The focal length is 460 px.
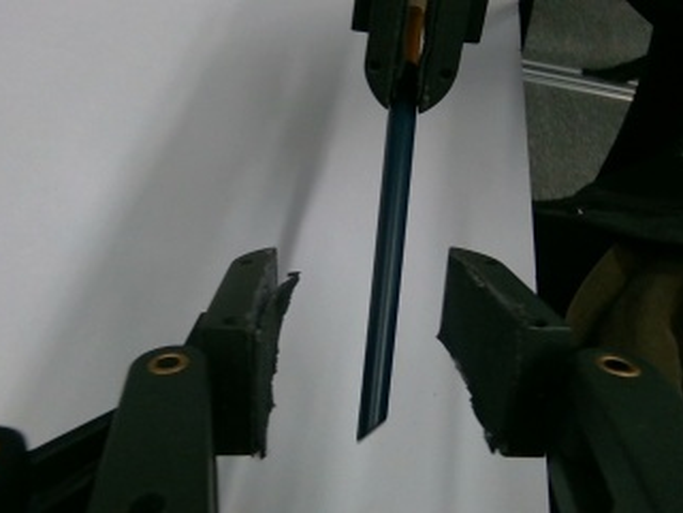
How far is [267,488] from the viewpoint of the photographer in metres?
0.167

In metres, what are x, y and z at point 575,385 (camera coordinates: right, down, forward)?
(0.034, 0.019, 0.068)

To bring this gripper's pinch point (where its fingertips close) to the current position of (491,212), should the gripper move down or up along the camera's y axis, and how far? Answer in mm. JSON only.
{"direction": "up", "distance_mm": 30}

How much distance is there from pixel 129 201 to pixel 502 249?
18.3 cm

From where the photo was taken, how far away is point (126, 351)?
186 millimetres

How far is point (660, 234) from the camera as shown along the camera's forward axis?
1.040 ft

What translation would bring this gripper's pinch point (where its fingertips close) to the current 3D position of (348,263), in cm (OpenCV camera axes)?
(-0.2, -0.4, 10.3)

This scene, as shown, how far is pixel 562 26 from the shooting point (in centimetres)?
138.6

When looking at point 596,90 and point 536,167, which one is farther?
point 596,90

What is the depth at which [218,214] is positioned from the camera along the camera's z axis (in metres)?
0.224

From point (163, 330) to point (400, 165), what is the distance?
0.124m

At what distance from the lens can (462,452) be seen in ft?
0.587

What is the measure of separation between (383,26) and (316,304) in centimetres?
11.9

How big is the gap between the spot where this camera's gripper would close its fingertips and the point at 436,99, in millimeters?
56

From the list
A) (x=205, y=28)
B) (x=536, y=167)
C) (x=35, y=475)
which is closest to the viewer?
(x=35, y=475)

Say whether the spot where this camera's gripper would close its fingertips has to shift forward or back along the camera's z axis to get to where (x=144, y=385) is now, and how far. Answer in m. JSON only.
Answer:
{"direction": "back", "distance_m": 0.051}

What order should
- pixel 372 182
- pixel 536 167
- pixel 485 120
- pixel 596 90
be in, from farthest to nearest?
pixel 596 90
pixel 536 167
pixel 485 120
pixel 372 182

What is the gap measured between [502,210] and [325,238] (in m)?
0.092

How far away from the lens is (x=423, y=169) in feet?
0.817

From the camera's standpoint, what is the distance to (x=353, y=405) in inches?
7.25

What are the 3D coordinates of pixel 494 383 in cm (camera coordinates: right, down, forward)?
(2.6, 2.2, 8.1)

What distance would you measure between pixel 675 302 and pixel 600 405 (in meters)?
0.292

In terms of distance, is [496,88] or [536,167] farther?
[536,167]

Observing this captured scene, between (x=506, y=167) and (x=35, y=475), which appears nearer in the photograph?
(x=35, y=475)

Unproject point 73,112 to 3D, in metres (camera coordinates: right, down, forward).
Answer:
(-0.148, -0.080, 0.248)

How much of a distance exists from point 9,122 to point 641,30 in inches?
66.59

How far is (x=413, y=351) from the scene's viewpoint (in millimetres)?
198
